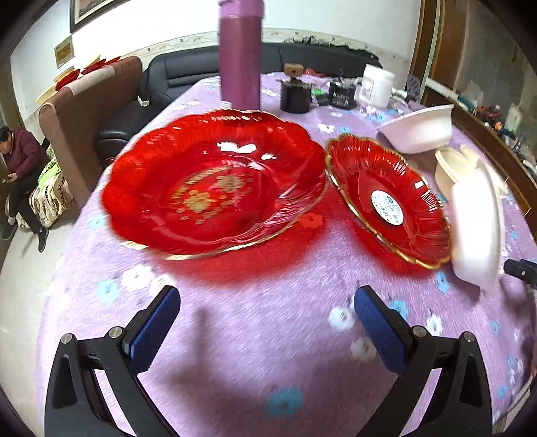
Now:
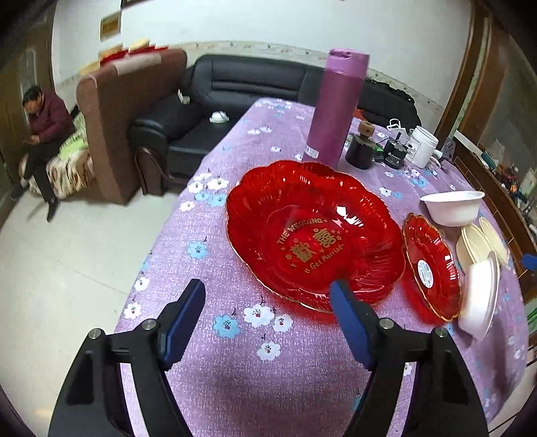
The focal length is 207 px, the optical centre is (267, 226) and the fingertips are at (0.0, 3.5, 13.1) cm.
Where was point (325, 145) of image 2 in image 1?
[235, 93]
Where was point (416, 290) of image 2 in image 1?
[363, 227]
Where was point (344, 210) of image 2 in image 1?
[254, 148]
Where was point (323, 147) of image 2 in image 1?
[234, 95]
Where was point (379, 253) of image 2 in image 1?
[297, 184]
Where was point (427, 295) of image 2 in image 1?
[389, 234]
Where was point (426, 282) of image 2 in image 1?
[389, 218]
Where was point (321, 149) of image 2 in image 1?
[232, 98]
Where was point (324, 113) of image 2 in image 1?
[229, 62]
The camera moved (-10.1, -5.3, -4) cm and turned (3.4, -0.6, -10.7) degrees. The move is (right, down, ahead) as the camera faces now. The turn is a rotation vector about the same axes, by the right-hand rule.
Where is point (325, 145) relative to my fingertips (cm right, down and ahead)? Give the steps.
Match in image 1: (235, 93)
Lens distortion: too large to triangulate
Depth by eye ≈ 30.3 cm
Right of the camera ≈ 9.2 cm
Down from the camera ≈ -12.9 cm
Offset = (right, down, depth) − fingertips = (9.2, -12.9, 30.3) − (0.0, 3.5, 13.1) = (9.2, -16.4, 17.2) cm
Between the fingers? no
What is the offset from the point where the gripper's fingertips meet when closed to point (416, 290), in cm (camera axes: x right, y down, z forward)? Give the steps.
Match in image 1: (363, 227)
Lens distortion: too large to triangulate
Depth by eye ≈ 17.6 cm
Right of the camera ≈ 16.4 cm
Down from the camera ≈ 7.0 cm
Offset = (right, down, depth) − fingertips = (16.4, 7.0, 17.6) − (0.0, 3.5, 13.1) = (16.4, 3.5, 4.5) cm
Between the fingers? no
